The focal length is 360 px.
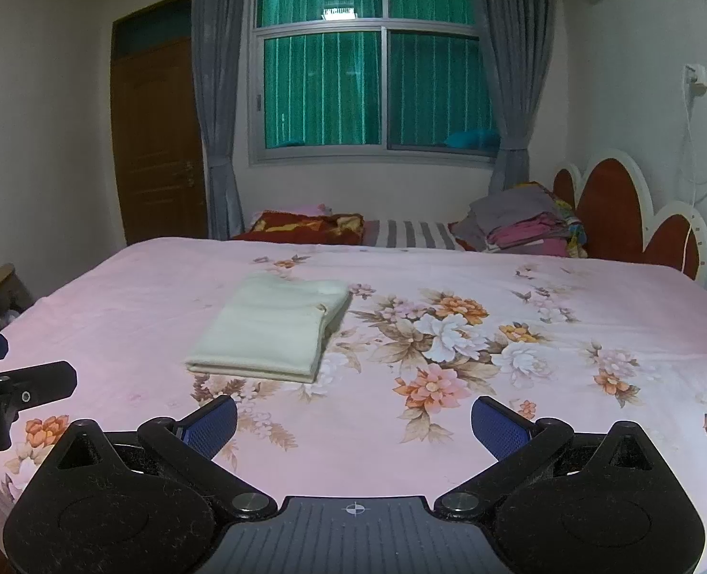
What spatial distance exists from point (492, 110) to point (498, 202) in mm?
695

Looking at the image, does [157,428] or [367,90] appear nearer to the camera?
[157,428]

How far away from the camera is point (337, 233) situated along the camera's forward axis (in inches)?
61.39

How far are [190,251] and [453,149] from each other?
5.811ft

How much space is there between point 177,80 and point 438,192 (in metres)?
1.90

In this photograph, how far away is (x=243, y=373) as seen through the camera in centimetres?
35.7

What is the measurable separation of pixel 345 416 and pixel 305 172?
6.764ft

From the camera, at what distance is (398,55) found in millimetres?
1872

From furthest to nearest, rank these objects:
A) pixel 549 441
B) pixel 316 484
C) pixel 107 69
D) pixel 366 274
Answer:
pixel 107 69, pixel 366 274, pixel 316 484, pixel 549 441

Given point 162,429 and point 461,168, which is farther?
point 461,168

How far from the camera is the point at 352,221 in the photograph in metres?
1.67

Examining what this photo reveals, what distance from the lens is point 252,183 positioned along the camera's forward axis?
2.19 meters

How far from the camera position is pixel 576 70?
157.5 cm

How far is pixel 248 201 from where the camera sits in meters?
2.24

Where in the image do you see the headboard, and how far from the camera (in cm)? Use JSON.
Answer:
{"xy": [614, 207], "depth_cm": 131.3}

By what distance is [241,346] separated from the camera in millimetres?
382

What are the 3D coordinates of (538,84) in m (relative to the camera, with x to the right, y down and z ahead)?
(1.130, -1.278, 1.728)

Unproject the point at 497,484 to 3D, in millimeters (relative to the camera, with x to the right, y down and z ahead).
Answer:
(29, 39, 58)

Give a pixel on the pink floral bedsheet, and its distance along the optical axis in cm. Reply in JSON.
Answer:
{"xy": [451, 356], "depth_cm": 39.5}
